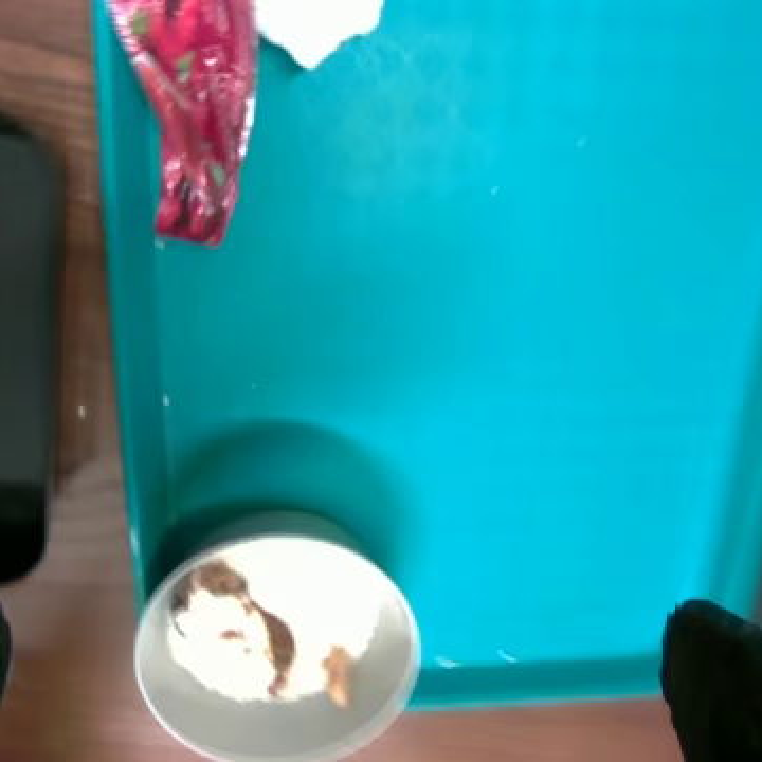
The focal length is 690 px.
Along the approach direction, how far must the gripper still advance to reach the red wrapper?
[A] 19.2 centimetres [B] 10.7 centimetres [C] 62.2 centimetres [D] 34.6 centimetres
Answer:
[A]
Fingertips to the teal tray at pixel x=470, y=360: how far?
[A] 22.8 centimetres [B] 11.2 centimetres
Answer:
[A]
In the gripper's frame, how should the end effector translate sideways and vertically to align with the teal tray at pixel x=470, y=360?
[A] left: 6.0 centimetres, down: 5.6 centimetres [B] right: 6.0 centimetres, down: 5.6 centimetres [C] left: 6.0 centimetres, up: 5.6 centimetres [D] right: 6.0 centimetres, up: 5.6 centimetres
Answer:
[B]
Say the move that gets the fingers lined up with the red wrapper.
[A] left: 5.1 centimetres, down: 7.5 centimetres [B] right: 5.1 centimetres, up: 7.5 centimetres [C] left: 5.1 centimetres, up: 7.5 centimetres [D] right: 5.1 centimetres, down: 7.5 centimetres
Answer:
[C]
